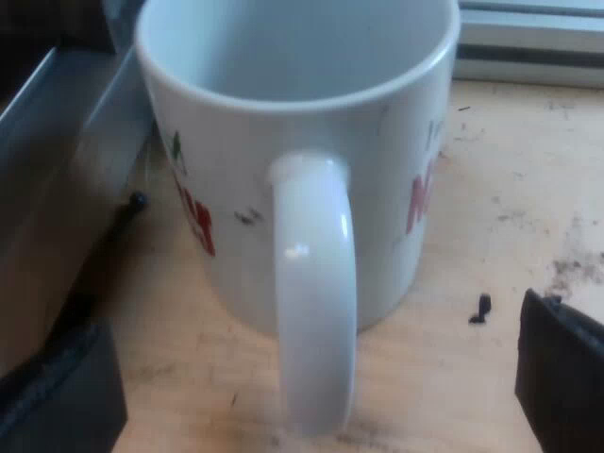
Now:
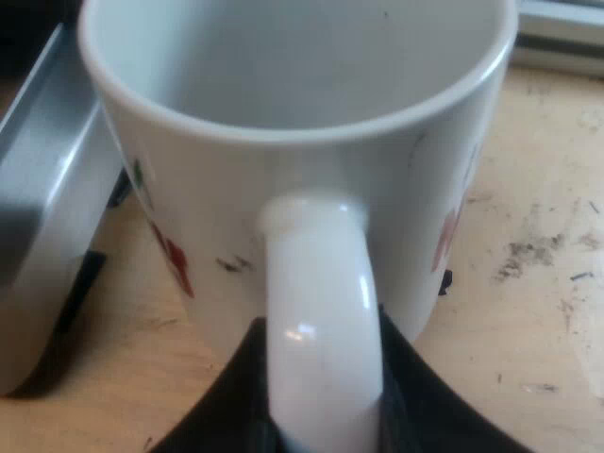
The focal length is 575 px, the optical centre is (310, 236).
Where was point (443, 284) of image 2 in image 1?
[480, 309]
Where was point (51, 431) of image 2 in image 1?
out of view
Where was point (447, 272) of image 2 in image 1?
[485, 296]
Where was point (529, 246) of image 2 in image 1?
[576, 264]
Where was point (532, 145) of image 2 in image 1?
[563, 157]
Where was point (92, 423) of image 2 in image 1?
out of view
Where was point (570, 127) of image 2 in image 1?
out of view
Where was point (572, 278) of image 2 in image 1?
out of view
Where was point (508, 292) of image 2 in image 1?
hidden
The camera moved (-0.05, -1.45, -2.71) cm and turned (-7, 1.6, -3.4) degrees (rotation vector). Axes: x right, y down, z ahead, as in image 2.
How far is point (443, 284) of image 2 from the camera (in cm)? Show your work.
Same point in image 1: (480, 309)
Lens distortion: small
With the camera's turn undone = (480, 309) rotated by (7, -1.6, 3.4) degrees = (459, 247)
Parallax in y = 247 - 284 = -37 px
Pixels from centre = 247 - 236 = 11 px
Depth = (focal length · move down - pixels from centre · move ahead) / parallax = (575 · (-1.45) - 11 · (-2.71)) / (-37) = (-833.75 - (-29.81)) / (-37) = -803.94 / (-37) = 21.7 cm
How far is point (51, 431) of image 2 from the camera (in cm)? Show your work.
Same point in image 1: out of view, so can't triangulate
Depth by eye ≈ 19.3 cm
